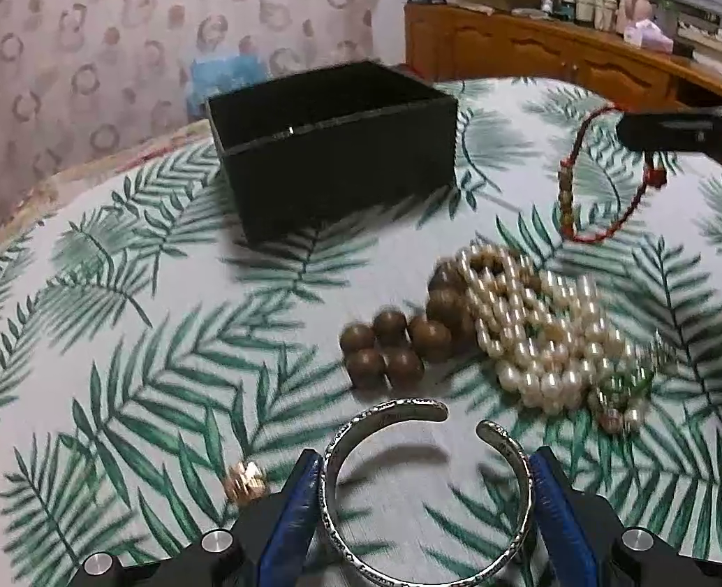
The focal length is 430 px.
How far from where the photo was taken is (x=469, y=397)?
14.7 cm

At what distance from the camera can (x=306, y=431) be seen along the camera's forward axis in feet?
0.476

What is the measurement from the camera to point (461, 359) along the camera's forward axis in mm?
160

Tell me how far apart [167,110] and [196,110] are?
176 millimetres

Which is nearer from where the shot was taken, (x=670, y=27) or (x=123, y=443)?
(x=123, y=443)

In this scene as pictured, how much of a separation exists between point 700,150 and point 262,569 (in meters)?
0.190

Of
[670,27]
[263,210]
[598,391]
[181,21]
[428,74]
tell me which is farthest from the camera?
[428,74]

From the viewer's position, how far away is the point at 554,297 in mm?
154

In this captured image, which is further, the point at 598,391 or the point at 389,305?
the point at 389,305

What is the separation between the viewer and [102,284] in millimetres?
226

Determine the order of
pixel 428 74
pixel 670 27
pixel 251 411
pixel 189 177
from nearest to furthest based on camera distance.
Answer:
1. pixel 251 411
2. pixel 189 177
3. pixel 670 27
4. pixel 428 74

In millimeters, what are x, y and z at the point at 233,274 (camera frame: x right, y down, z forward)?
(-65, -11, 213)

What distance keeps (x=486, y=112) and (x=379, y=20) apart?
2.055 m

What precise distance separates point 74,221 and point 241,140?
0.511 feet

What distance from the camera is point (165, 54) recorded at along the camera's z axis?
163.2 cm

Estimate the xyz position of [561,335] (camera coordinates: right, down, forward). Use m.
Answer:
(0.071, 0.014, 0.141)

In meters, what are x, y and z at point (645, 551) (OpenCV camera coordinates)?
(0.052, 0.048, 0.057)

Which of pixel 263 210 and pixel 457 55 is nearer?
pixel 263 210

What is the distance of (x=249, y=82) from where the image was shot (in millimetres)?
1795

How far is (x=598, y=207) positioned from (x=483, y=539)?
0.681 ft

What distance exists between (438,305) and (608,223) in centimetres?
14.1

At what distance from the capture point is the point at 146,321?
0.645 ft

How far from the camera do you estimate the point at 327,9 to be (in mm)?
1793
